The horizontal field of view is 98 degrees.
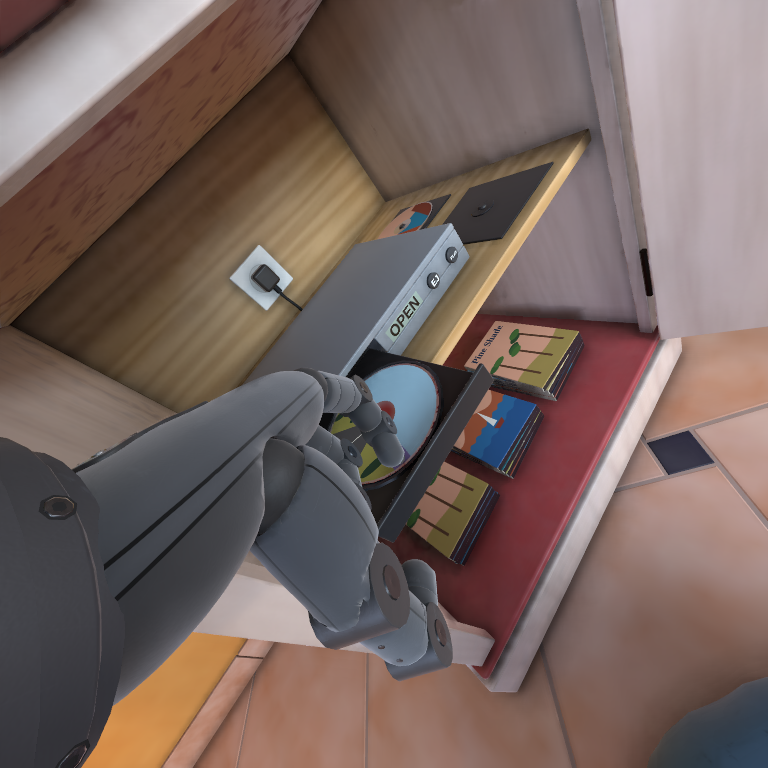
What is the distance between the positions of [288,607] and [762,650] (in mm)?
588

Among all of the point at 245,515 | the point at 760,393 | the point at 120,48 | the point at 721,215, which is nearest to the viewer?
the point at 245,515

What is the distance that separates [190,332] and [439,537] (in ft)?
1.81

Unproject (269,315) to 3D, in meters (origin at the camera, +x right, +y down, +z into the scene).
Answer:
(-0.224, -0.134, 0.644)

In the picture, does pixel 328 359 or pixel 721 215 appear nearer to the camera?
pixel 328 359

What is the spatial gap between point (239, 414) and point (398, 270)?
0.34 metres

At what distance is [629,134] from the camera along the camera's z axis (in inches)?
15.35

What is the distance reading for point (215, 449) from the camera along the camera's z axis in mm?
69

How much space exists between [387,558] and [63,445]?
11.98 inches

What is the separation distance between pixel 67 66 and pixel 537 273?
687mm

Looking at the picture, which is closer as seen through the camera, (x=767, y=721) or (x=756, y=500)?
(x=767, y=721)

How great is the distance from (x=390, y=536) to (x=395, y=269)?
0.29m

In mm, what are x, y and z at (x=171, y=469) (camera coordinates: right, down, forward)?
(-39, 16, 61)

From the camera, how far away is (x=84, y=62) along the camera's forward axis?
0.13 m

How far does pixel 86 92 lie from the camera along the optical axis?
0.431 feet

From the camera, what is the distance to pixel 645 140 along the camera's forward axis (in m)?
0.36

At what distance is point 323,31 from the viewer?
1.645 feet

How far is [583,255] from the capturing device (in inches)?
22.15

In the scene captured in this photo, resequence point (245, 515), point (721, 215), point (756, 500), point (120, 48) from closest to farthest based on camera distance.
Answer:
point (245, 515) < point (120, 48) < point (721, 215) < point (756, 500)

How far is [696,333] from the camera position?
53.5 cm

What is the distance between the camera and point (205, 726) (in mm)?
773

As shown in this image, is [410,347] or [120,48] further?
[410,347]

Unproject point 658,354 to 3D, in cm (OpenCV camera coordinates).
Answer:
(48.2, -5.2, 57.9)
